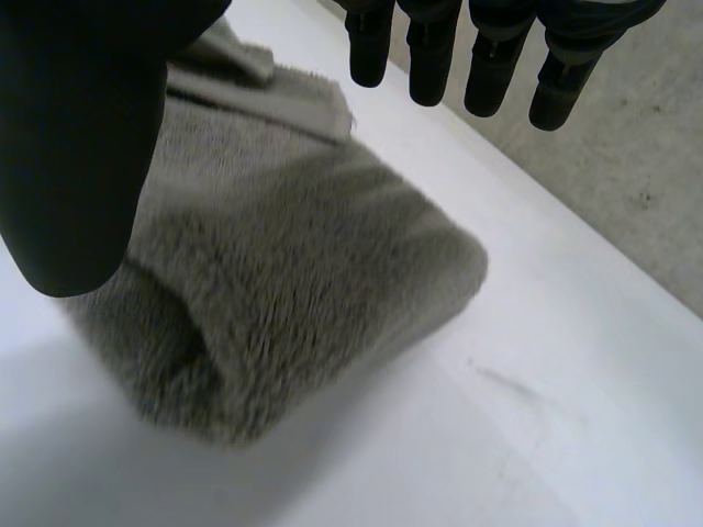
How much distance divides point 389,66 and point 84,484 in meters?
0.751

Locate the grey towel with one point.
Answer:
[297, 286]

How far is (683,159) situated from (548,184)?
169mm

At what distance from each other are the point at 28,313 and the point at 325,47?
0.537 meters

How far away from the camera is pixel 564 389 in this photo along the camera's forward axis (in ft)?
0.844

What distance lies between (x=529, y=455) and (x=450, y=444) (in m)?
0.048

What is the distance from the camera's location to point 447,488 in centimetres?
16.5

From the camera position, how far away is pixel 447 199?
388 mm

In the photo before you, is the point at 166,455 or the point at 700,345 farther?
the point at 700,345

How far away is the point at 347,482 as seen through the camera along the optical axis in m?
0.149

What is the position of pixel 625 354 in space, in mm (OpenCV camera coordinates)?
(221, 75, 341)

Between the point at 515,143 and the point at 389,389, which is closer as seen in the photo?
the point at 389,389

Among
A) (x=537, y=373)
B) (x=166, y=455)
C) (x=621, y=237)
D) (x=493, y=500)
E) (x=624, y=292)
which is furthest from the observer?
(x=621, y=237)

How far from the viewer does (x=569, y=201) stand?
2.158 feet

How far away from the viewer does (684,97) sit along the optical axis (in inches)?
21.83

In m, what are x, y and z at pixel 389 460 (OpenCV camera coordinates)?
(0.016, 0.075, 0.161)

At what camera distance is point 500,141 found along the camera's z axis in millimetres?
705

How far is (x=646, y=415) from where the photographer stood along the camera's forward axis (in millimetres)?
285
